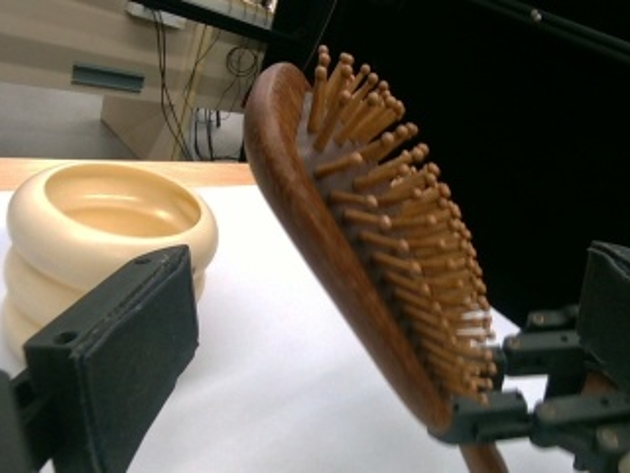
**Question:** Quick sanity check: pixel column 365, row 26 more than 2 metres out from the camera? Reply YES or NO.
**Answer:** NO.

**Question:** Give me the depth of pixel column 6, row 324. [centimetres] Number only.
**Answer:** 23.9

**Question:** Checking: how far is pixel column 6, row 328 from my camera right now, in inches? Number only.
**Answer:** 9.4

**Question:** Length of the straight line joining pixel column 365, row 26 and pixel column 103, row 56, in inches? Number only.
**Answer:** 33.0

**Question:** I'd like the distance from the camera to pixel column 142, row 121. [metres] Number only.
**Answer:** 1.737

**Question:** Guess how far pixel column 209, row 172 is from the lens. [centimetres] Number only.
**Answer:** 56.6

